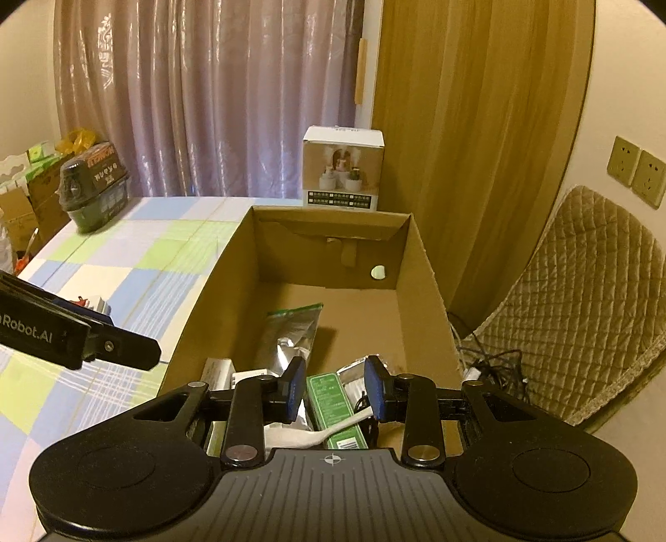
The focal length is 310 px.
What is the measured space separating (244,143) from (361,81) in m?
0.81

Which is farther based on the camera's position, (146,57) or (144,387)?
(146,57)

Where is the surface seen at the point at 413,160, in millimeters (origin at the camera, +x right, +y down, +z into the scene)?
(176, -275, 612)

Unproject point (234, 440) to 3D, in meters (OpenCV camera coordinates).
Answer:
(-0.022, 0.034, 0.062)

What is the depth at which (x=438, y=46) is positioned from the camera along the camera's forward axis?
444mm

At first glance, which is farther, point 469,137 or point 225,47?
point 225,47

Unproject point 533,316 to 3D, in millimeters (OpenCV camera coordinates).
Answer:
(473, 63, 618)

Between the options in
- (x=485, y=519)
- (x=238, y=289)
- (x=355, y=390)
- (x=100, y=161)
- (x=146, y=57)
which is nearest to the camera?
(x=485, y=519)

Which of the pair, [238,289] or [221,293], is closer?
[221,293]

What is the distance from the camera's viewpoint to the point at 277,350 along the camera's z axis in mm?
299

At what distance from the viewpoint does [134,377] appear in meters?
0.33

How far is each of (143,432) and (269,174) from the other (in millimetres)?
1602

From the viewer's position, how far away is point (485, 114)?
0.53m

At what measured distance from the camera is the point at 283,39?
1.05 metres

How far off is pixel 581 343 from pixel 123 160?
2069 millimetres

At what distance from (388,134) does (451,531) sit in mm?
658

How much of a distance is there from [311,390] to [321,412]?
0.081 ft

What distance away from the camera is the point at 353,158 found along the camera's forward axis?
47.0cm

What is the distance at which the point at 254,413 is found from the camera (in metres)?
0.07

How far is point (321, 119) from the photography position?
1.29m

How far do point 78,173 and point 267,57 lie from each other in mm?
1050

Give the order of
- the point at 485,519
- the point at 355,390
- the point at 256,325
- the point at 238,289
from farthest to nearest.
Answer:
the point at 256,325, the point at 238,289, the point at 355,390, the point at 485,519

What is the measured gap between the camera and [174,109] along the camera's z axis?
1192 mm
